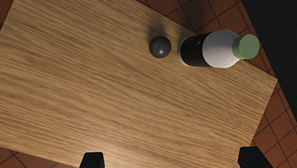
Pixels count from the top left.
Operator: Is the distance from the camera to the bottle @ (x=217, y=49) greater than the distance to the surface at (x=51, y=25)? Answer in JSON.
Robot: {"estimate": false}
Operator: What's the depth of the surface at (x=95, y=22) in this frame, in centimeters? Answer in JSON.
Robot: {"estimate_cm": 35.1}
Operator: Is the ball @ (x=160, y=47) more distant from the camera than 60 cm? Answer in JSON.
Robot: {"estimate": false}
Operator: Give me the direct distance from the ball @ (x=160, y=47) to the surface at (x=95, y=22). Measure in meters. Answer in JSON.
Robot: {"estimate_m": 0.118}
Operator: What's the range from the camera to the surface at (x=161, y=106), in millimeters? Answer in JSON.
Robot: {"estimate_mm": 400}
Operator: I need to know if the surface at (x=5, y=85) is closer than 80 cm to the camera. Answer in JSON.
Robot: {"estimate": true}
